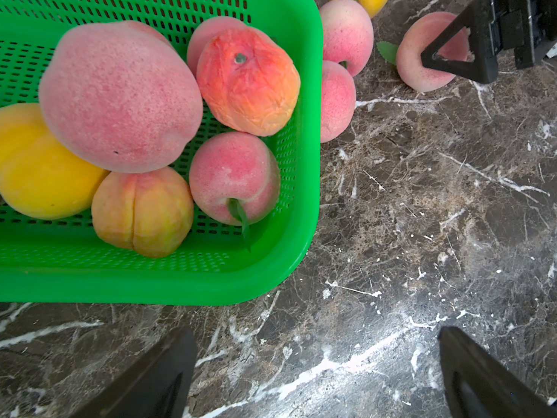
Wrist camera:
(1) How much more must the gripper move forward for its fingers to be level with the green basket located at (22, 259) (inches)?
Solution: 2.9 in
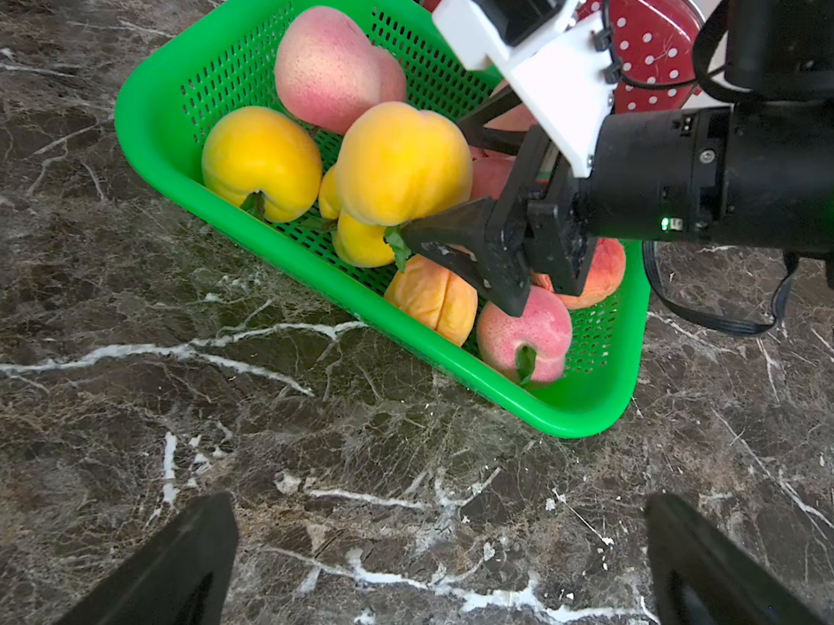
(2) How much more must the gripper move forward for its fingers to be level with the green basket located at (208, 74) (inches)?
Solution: 10.5 in
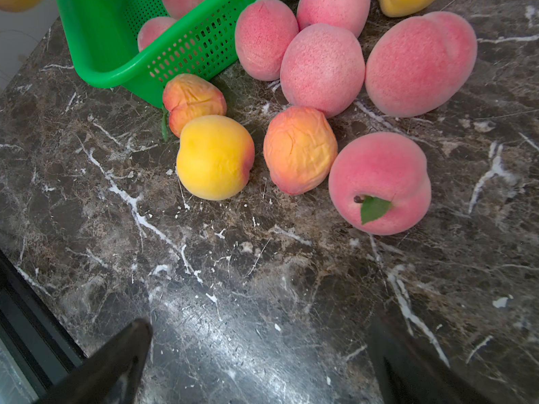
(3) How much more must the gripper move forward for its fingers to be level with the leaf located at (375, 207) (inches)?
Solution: 3.1 in
